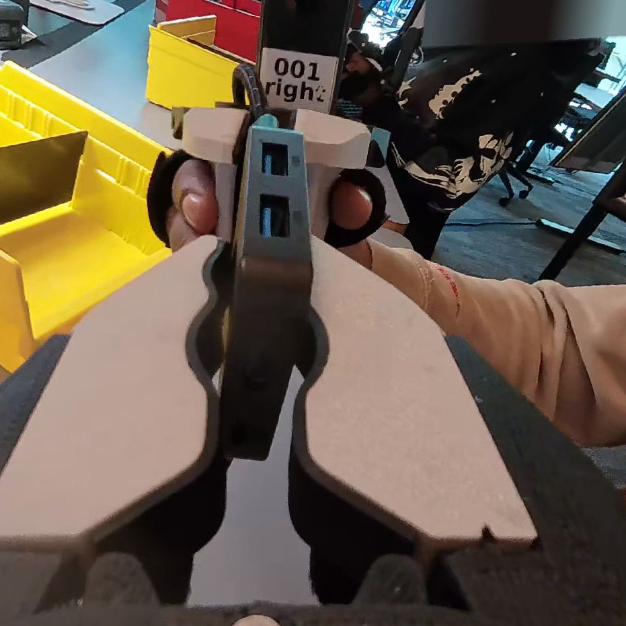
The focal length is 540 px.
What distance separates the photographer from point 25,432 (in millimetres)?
73

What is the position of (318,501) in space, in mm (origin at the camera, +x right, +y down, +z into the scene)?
(0, 24, 73)

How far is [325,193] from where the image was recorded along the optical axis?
192mm

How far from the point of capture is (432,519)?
0.069 m

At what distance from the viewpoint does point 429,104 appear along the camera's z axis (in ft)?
3.611

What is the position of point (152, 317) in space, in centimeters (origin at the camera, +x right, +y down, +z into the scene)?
(-3.0, 0.0, 9.6)

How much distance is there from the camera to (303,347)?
10.3 cm

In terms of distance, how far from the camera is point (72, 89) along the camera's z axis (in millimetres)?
700

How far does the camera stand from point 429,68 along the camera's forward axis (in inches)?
45.33

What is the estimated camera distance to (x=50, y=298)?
0.406 meters
